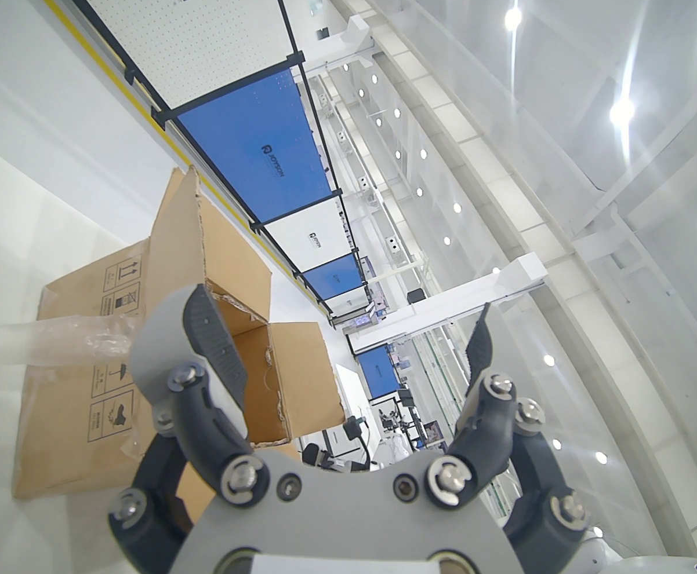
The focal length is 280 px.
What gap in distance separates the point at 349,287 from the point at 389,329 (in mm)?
2191

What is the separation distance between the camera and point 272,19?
5.768ft

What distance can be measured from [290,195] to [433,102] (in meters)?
7.514

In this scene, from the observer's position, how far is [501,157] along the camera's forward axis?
7.410 metres

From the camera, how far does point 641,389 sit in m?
5.295

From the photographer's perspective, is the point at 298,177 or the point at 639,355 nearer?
the point at 298,177

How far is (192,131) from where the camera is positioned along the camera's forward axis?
2.200 metres

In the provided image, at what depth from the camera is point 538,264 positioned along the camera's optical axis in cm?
627.4

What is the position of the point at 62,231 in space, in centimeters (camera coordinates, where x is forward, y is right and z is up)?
(37.6, -41.3, 8.0)

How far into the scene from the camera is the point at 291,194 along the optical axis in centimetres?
314.8

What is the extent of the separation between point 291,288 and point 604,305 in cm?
683.4

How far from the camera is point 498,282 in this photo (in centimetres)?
705.2

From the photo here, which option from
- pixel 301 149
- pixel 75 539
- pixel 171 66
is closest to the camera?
pixel 75 539

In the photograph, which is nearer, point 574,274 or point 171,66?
point 171,66

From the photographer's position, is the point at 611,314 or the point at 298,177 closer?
the point at 298,177

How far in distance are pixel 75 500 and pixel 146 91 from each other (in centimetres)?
259.7

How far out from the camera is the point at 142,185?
1.569m

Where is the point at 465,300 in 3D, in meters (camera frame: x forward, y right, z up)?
(7.077, 3.005, -0.358)

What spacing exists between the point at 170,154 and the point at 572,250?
793.0cm

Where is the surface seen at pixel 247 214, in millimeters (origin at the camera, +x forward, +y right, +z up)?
(3193, -1167, 840)

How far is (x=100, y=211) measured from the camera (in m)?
1.182

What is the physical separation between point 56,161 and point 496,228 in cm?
855.2

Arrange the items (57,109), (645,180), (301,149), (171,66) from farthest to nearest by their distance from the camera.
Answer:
(645,180) > (301,149) > (171,66) > (57,109)
